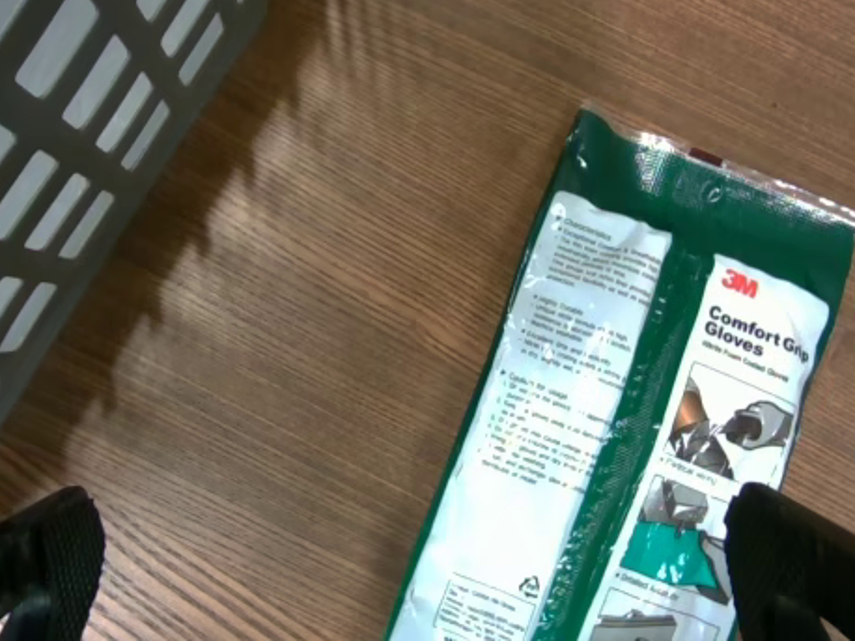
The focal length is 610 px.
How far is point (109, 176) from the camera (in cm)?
19.9
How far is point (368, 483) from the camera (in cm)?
25.0
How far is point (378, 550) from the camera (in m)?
0.248
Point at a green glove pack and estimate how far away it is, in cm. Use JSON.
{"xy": [663, 335], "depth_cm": 24.2}
